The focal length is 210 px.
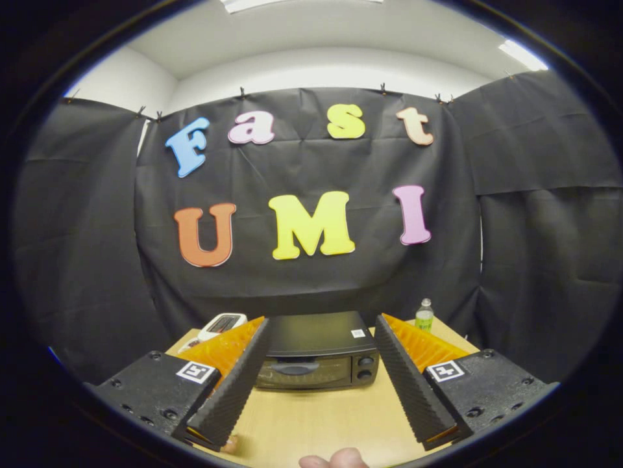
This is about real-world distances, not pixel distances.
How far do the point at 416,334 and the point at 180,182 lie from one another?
1094 millimetres

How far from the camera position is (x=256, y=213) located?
86.9 cm

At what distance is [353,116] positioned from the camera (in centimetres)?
91.2

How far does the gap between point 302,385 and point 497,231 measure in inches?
43.33

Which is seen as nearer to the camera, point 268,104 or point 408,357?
point 408,357

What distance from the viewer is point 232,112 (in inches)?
35.08

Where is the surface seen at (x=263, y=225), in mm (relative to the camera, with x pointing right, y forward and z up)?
(-201, 869, 43)

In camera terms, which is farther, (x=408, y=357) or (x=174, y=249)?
(x=174, y=249)

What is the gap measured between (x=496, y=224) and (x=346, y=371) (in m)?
1.00

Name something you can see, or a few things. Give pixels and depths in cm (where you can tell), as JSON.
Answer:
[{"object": "wooden table", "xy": [325, 422]}, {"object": "toaster oven", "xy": [318, 354], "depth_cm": 38.0}, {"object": "door handle", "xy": [295, 368], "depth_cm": 36.3}]

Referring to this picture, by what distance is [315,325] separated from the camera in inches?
20.14

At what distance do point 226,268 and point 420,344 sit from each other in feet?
2.83

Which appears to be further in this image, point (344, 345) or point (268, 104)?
point (268, 104)

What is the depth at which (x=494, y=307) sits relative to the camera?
724 mm

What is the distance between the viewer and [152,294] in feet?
2.60

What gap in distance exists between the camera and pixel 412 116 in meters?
0.91

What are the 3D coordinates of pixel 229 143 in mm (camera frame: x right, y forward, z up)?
(-396, 881, 494)

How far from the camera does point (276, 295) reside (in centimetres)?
82.7
